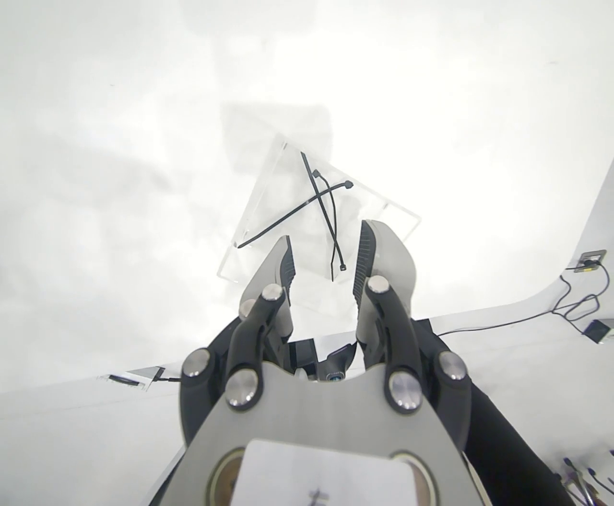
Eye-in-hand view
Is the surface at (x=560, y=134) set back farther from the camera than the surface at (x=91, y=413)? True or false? False
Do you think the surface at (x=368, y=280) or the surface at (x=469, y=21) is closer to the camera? surface at (x=368, y=280)
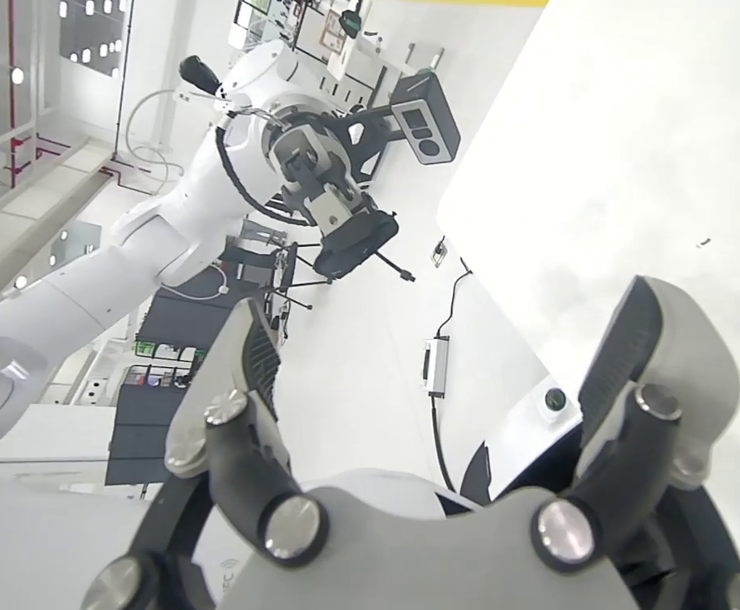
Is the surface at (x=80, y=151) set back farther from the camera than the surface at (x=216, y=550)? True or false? True
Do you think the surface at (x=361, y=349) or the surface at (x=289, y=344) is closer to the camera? surface at (x=361, y=349)
